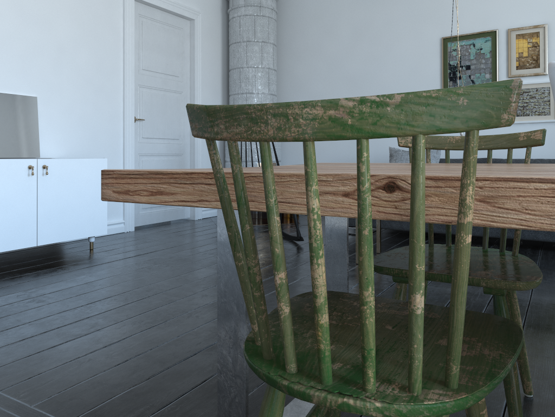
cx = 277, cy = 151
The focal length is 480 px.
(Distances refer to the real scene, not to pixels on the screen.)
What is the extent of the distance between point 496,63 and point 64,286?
4.42 m

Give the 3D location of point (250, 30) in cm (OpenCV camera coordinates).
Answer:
(-33, -146, 579)

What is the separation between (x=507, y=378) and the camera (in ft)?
3.81

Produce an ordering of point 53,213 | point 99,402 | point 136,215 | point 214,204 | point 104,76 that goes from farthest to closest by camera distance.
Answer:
point 136,215 → point 104,76 → point 53,213 → point 99,402 → point 214,204

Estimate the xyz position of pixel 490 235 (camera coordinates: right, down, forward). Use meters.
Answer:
(1.73, 0.69, 3.88)

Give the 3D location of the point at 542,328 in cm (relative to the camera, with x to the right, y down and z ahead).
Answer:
(114, 76, 206)

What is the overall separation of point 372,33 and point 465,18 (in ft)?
3.41

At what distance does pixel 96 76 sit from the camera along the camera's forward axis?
445 centimetres

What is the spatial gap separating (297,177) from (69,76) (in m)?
4.01

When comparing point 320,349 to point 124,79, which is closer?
point 320,349

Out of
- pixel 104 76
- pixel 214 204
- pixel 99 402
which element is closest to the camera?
pixel 214 204

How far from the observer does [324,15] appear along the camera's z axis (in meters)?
5.93

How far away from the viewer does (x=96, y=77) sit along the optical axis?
14.6 feet

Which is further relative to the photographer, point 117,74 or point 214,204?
point 117,74

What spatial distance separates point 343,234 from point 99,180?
9.00 ft

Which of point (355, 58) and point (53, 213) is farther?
point (355, 58)

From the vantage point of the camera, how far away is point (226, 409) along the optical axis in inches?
43.7

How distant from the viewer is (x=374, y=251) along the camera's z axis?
3710 mm

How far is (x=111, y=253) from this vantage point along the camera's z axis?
3680 millimetres

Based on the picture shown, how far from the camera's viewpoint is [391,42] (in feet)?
18.0

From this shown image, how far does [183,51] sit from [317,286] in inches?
207

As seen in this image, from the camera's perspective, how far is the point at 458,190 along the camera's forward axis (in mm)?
605

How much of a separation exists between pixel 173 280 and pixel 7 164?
54.8 inches
